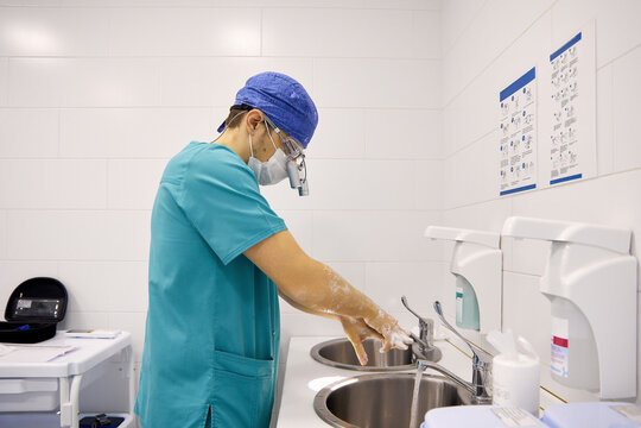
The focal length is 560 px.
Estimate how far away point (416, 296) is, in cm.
191.9
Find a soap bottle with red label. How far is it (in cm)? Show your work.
Location: (572, 347)
Edge pixels: (562, 297), (582, 388)
Span in the image = sqrt((582 - 562)**2 + (388 - 297)**2) = 93 px
Physical span ~ 15.0 cm
Depth = focal length * physical span / span in the image = 560 * 15.0 / 93 = 90.3 cm
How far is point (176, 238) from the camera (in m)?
1.15
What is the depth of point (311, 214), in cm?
191.8
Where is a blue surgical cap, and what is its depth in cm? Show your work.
Location: (280, 104)
Edge pixels: (247, 81), (315, 126)
Span in the image = sqrt((315 - 247)**2 + (126 - 81)**2) = 82 px
Physical span ~ 18.8 cm
Depth = focal length * physical span / span in the image = 560 * 18.8 / 82 = 128.4 cm
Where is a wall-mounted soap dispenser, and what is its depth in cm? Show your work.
Location: (588, 302)
Edge pixels: (564, 221), (614, 397)
Span in the image = sqrt((614 - 564)**2 + (397 - 221)**2) = 183 px
Physical span ~ 29.3 cm
Depth = focal length * physical span / span in the image = 560 * 29.3 / 183 = 89.7 cm
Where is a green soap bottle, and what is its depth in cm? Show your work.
Location: (465, 304)
Edge pixels: (459, 275), (470, 328)
Span in the image = sqrt((470 - 459)**2 + (328 - 275)**2) = 54 px
Physical span ~ 13.5 cm
Depth = focal length * physical span / span in the image = 560 * 13.5 / 54 = 140.0 cm
